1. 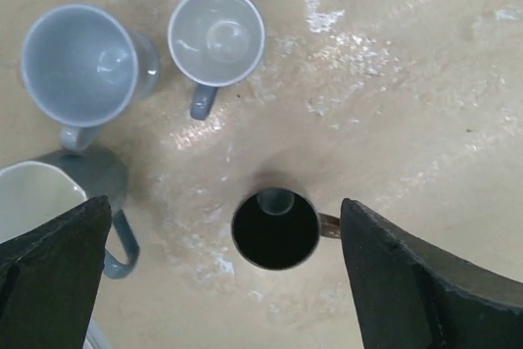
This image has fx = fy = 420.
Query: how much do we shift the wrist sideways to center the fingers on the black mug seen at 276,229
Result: Right: 1.3 inches
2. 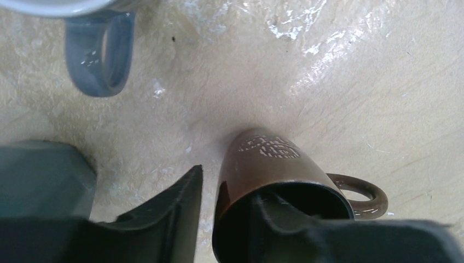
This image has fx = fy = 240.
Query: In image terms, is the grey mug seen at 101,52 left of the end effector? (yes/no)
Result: Yes
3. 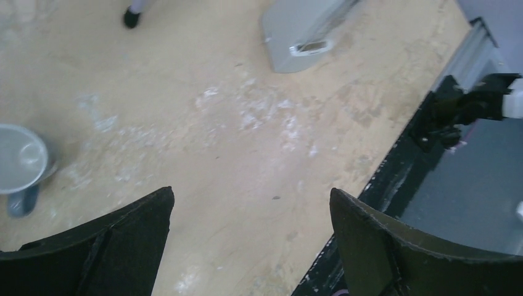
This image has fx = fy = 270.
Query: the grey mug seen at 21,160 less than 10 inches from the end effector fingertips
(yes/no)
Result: No
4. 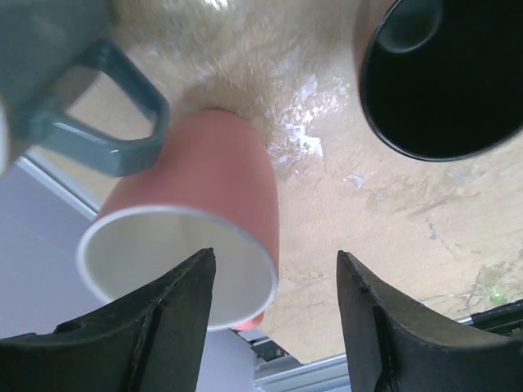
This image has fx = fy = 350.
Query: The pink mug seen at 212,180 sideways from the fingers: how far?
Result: Left: 1.0 inches
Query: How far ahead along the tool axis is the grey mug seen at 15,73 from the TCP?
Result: 0.4 inches
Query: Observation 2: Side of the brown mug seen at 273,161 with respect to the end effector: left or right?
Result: Right
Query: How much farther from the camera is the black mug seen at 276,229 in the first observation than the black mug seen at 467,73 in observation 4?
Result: 8.5 inches
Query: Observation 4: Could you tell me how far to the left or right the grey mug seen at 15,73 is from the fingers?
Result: Left: 2.7 inches
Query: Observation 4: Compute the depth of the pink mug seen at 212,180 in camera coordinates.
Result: 5.6 inches
